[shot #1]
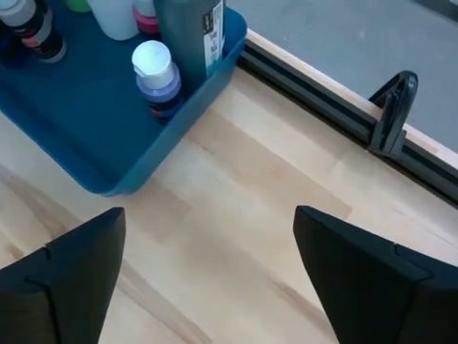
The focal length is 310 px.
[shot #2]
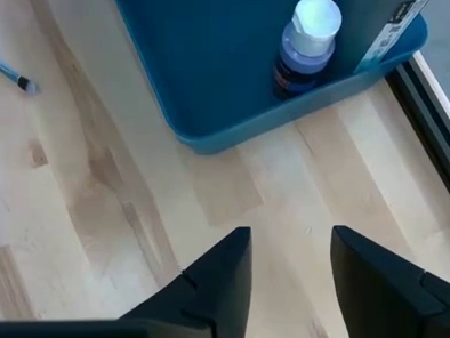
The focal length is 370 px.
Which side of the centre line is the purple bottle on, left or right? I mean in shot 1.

Left.

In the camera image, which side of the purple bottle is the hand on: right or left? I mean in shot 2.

Left.

